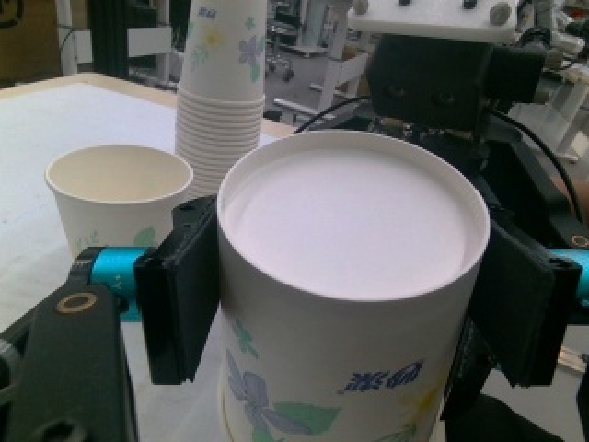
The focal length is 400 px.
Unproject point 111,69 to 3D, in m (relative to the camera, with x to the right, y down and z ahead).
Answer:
(-0.587, -0.487, 1.286)

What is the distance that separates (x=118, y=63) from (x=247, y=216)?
1.430 m

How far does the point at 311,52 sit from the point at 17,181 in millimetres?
4090

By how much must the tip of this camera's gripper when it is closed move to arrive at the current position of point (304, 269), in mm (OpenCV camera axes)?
(-10, 1, -48)

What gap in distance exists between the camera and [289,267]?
0.215ft

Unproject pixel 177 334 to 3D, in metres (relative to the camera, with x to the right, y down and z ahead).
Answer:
(-0.021, 0.021, 0.074)

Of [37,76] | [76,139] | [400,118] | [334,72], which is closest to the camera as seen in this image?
[400,118]

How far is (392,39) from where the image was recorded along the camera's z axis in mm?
139

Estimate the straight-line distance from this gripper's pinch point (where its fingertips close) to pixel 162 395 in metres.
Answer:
0.140

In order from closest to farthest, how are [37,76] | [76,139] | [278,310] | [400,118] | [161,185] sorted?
[278,310], [400,118], [161,185], [76,139], [37,76]

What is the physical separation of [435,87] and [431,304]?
9.9 centimetres

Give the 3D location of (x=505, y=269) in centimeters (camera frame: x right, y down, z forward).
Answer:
(4.2, 1.0, 7.8)

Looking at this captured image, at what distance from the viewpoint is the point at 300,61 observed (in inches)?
154.78

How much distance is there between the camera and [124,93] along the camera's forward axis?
23.69 inches

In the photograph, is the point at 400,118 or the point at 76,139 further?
the point at 76,139

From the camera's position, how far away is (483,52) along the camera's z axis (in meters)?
0.128

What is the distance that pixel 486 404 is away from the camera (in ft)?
1.124

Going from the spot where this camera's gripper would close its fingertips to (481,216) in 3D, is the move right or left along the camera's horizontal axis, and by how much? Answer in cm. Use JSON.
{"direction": "right", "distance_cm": 2.3}

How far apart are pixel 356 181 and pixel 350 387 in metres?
0.039

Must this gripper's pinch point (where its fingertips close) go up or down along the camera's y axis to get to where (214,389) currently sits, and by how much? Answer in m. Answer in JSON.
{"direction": "down", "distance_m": 0.080}

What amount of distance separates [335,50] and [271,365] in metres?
2.730

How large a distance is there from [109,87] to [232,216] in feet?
2.085

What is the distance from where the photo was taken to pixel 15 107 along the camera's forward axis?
459mm

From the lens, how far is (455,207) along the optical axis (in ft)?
0.252

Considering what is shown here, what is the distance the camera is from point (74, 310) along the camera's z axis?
2.61 inches

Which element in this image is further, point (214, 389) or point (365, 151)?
point (214, 389)
